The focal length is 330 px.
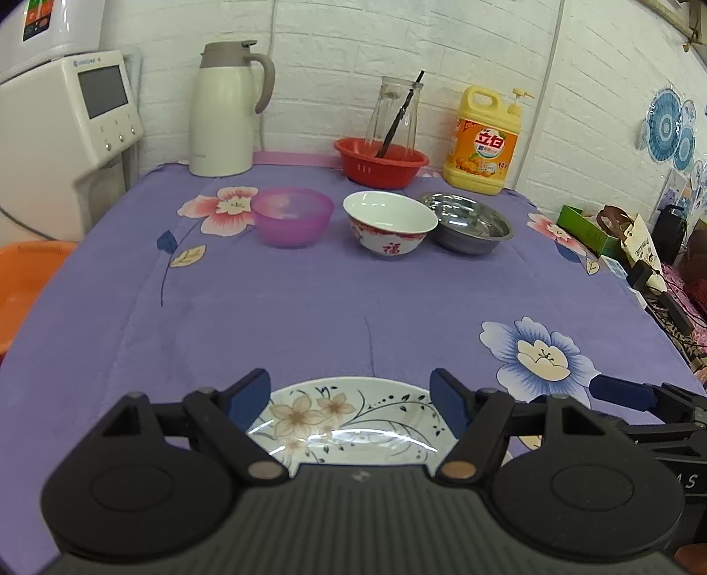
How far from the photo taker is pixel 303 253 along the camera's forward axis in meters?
0.369

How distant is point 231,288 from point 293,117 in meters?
0.488

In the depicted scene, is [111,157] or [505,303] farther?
[111,157]

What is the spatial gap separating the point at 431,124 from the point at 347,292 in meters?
0.552

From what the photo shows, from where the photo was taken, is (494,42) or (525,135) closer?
(494,42)

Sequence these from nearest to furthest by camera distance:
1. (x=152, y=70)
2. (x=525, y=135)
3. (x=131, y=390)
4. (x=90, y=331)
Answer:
(x=131, y=390) → (x=90, y=331) → (x=152, y=70) → (x=525, y=135)

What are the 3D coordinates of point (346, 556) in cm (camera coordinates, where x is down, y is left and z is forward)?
(4.0, 0.3, 3.9)

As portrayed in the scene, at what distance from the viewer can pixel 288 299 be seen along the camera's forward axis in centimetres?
30.2

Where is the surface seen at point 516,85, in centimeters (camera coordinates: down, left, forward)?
(-51.5, -37.3, 63.0)

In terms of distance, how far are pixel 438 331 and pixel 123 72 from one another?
2.469 ft

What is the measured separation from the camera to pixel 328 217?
0.365 meters

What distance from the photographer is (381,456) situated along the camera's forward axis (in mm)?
176

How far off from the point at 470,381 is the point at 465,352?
0.034 meters

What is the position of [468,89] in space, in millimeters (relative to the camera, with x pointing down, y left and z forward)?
(-426, -214, 566)

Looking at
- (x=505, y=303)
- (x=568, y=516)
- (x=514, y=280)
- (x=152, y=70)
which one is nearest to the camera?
(x=568, y=516)

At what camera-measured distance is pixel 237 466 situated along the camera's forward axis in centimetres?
5.9

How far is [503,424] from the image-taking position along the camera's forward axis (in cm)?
7.8

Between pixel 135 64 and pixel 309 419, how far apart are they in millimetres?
751

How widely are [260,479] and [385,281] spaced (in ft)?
0.990

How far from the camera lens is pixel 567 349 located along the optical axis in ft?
1.016

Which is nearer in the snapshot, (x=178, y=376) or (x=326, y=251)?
(x=178, y=376)

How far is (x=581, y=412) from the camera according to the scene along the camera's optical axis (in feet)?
0.253

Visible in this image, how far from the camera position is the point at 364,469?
6.0 centimetres
